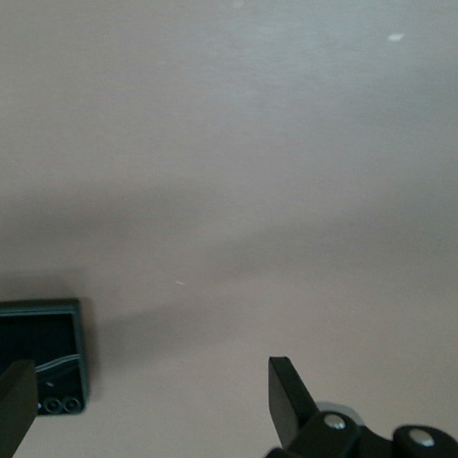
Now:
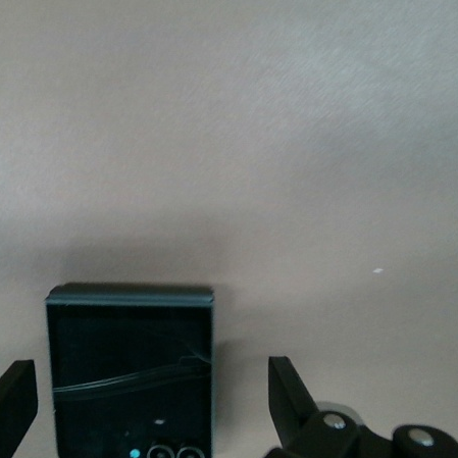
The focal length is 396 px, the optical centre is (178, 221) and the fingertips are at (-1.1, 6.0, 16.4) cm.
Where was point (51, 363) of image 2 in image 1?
out of view
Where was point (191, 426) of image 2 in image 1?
[70, 385]
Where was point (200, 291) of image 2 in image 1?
[69, 303]
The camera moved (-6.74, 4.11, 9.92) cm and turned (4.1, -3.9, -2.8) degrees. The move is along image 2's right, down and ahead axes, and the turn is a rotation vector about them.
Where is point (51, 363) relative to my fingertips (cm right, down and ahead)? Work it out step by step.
In image 1: out of view, so can't triangulate
Estimated depth ≈ 16.6 cm
Right of the camera = (x - centre x) × depth / focal length = (51 - 178) × 16.6 / 396 = -5.3 cm
Down from the camera = (y - centre y) × depth / focal length = (363 - 221) × 16.6 / 396 = 6.0 cm
Offset = (right, down, depth) - fingertips = (-5.3, 6.0, 16.6) - (-1.1, 6.0, 16.4) = (-4.2, 0.0, 0.2) cm
Would the fingertips close on that exact spot? maybe
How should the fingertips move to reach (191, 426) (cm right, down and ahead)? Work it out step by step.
In image 1: (70, 385)
Lens distortion: small
With the camera's turn undone = (70, 385) rotated by (-4.1, 3.9, 2.8) degrees = (87, 411)
Parallax in x = 87 - 191 = -104 px
Pixels from centre = 87 - 178 = -91 px
Depth = (focal length × move right - pixels from centre × move ahead) / parallax = (396 × (-6.74) - (-91) × 9.92) / (-104) = (-2669.04 - (-902.72)) / (-104) = -1766.32 / (-104) = 17.0 cm
Right of the camera = (x - centre x) × depth / focal length = (191 - 178) × 17.0 / 396 = 0.6 cm
Down from the camera = (y - centre y) × depth / focal length = (426 - 221) × 17.0 / 396 = 8.8 cm
Offset = (right, down, depth) - fingertips = (0.6, 8.8, 17.0) - (-1.1, 6.0, 16.4) = (1.7, 2.8, 0.6) cm
Would the fingertips close on that exact spot? no
